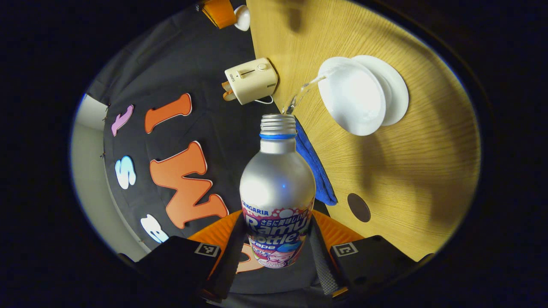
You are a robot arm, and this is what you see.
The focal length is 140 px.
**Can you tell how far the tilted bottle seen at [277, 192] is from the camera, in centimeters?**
around 8 cm

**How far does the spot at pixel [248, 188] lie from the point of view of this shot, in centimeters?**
around 9 cm

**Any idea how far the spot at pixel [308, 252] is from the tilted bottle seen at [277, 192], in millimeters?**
around 597 mm

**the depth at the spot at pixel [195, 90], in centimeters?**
around 46 cm

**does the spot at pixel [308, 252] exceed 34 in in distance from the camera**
nope

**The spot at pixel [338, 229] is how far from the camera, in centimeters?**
around 9 cm

